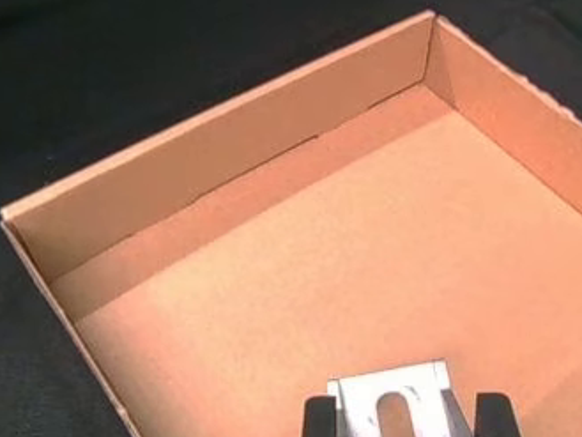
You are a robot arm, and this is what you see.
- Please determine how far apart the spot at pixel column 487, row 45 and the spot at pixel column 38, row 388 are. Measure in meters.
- About 0.267 m
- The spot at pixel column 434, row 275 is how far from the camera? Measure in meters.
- About 0.271 m
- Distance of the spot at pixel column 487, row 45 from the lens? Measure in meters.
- About 0.359 m
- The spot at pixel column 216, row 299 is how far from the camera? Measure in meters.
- About 0.263 m
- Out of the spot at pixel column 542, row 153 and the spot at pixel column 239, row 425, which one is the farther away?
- The spot at pixel column 542, row 153
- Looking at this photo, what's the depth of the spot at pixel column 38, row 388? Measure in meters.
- About 0.244 m
